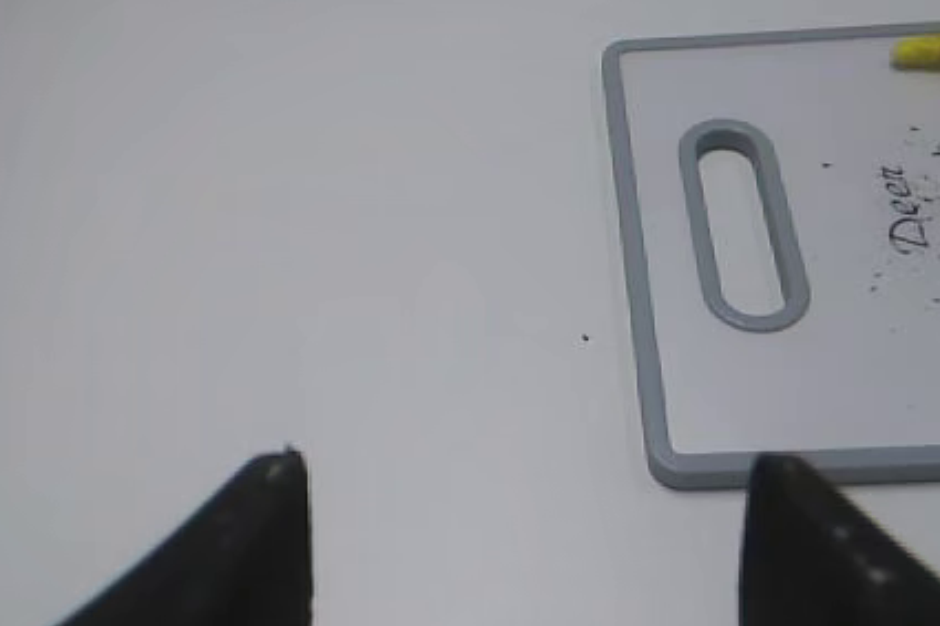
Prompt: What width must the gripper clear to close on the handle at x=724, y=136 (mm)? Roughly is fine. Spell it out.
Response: forty-one millimetres

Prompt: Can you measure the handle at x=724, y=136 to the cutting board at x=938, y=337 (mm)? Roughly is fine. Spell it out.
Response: one hundred twenty-four millimetres

